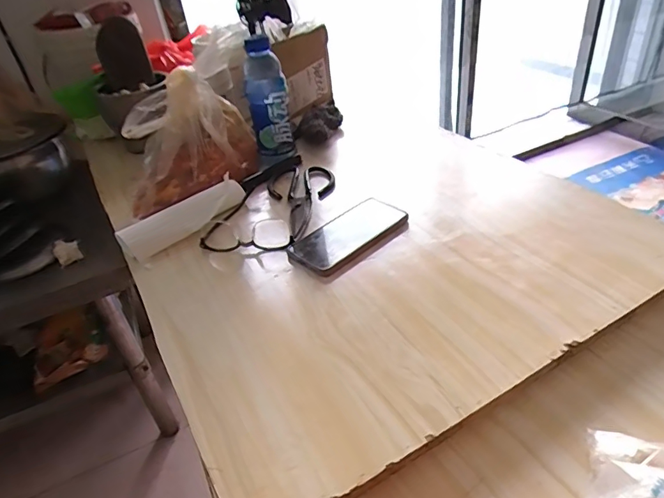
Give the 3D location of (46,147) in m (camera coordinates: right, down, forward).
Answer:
(-0.595, -0.211, 0.987)

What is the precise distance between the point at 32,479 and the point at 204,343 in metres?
0.988

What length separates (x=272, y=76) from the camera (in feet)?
2.464

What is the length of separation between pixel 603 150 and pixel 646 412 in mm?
1987

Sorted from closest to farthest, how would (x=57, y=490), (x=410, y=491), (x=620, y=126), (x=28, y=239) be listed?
(x=410, y=491) → (x=28, y=239) → (x=57, y=490) → (x=620, y=126)

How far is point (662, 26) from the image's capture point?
2.257 meters

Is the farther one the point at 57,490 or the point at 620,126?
the point at 620,126

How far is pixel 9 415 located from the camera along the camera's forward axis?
3.261 ft

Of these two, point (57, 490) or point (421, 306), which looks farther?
point (57, 490)

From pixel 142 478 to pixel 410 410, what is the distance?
1.002 m

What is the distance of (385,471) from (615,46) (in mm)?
2504

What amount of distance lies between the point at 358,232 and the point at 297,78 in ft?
1.457

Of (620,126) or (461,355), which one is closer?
(461,355)

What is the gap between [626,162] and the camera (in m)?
2.034

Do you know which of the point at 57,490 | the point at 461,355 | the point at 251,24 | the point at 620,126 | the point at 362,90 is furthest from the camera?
the point at 620,126

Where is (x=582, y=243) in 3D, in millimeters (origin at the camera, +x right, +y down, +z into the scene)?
(304, -7, 576)

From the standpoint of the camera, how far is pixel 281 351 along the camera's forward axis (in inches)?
19.25

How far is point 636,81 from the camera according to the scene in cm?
237.5

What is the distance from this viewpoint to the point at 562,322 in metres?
0.476

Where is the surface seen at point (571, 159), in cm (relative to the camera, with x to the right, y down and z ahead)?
(106.6, -39.9, 210.8)

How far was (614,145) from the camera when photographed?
2.103 meters

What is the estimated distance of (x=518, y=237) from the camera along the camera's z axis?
60.7 centimetres

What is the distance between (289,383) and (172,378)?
130mm
